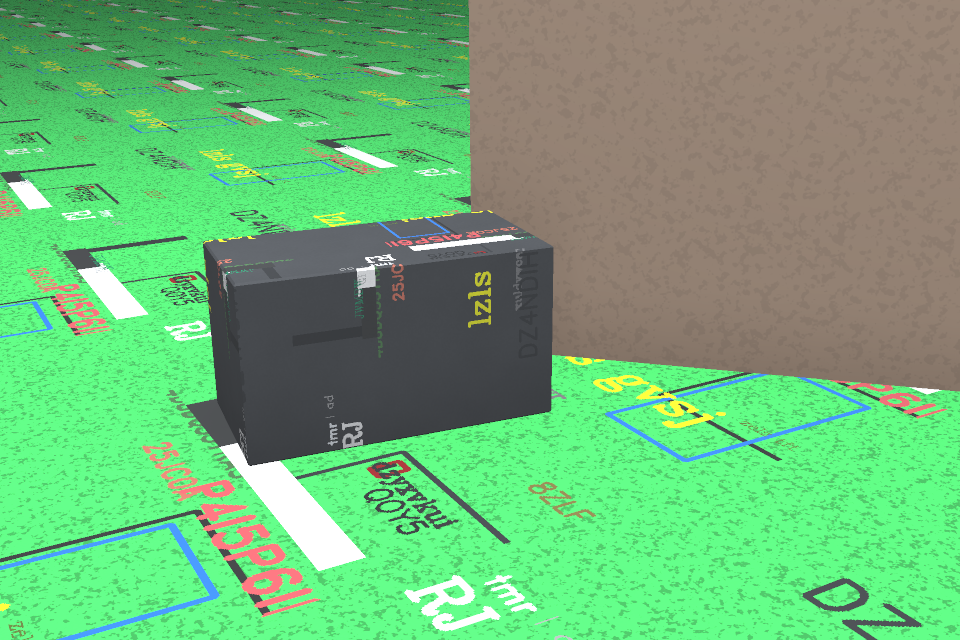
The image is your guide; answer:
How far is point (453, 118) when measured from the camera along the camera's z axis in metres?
1.177

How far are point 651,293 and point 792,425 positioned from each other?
0.090m

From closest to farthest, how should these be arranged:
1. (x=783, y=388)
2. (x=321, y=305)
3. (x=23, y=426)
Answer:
(x=321, y=305) → (x=23, y=426) → (x=783, y=388)

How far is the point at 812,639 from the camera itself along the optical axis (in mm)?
318

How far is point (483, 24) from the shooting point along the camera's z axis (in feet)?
1.601

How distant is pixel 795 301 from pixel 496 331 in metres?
0.139

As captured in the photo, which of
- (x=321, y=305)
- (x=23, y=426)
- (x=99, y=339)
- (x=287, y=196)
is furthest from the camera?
(x=287, y=196)

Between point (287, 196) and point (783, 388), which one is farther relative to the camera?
point (287, 196)

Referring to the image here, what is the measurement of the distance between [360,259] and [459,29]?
1.826 metres

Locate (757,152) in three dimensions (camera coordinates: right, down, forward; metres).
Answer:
(0.117, -0.070, 0.475)

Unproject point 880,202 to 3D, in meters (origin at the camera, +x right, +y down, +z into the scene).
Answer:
(0.166, -0.049, 0.468)

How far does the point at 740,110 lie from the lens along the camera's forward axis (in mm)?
471

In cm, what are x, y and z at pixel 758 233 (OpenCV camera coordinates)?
(12.0, -3.7, 48.6)

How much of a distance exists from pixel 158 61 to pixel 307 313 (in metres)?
1.403

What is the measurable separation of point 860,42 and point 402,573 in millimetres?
277

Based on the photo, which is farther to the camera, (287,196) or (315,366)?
(287,196)

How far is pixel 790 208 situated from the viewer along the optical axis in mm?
479

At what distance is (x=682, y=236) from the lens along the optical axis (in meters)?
0.495

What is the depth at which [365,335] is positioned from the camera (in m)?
0.424

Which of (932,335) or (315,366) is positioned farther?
(932,335)

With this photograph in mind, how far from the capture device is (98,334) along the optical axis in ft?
1.840

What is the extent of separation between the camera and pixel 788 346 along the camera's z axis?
0.498 m

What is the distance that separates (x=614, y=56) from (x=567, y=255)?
91 mm
